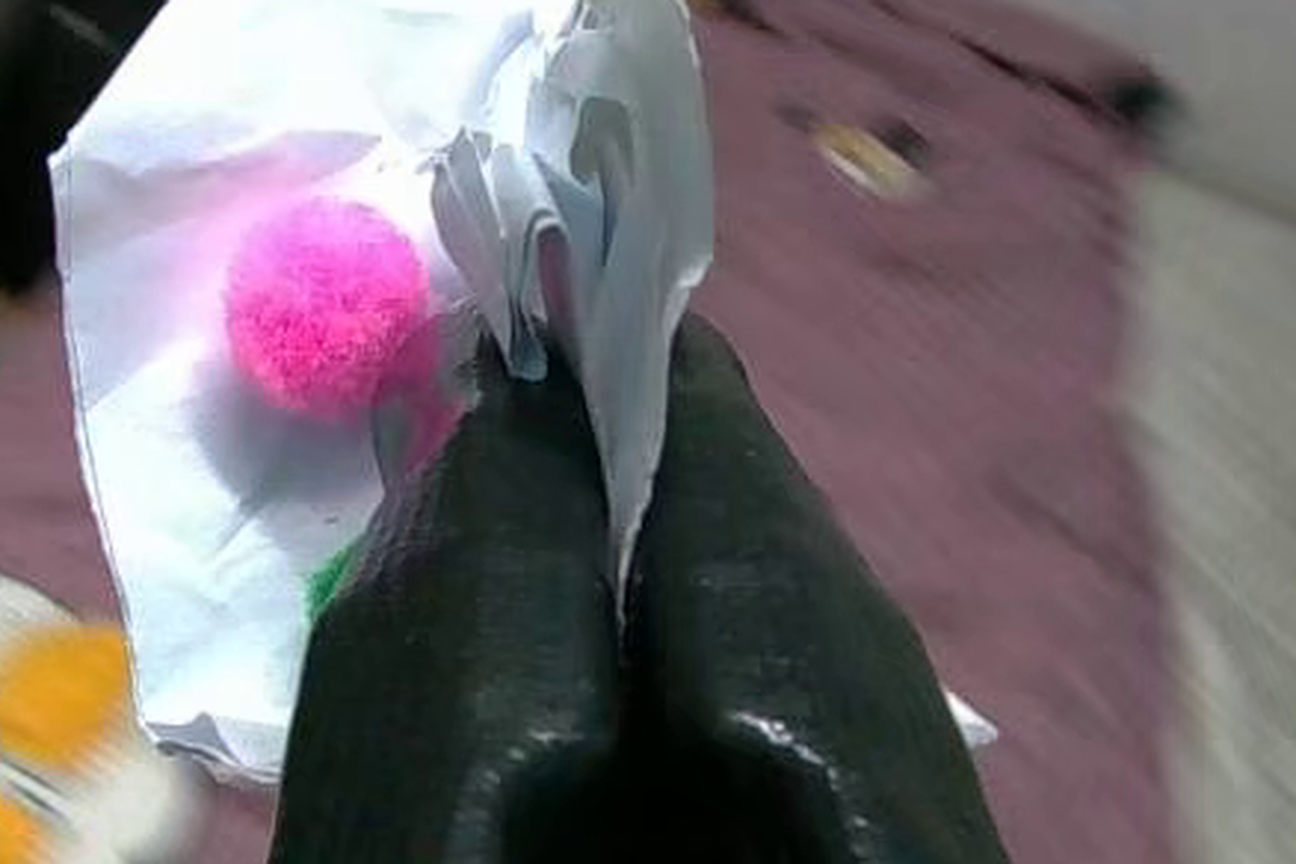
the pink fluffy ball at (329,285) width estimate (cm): 1.8
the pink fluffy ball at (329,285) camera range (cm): 11.5
